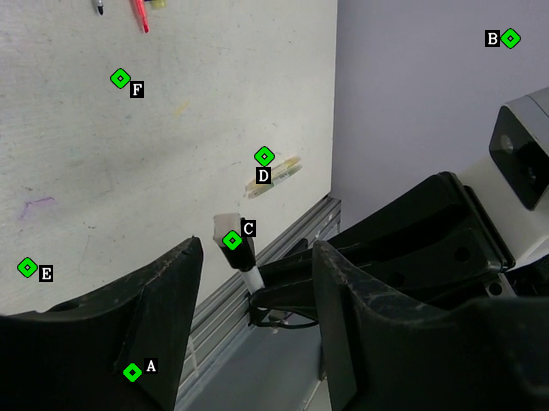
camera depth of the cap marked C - 5.1 in
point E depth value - 9.3 in
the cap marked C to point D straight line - 14.5 in
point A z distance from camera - 3.0 in
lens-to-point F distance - 10.6 in
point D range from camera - 19.2 in
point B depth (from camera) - 21.5 in
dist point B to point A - 27.9 in
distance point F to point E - 6.3 in
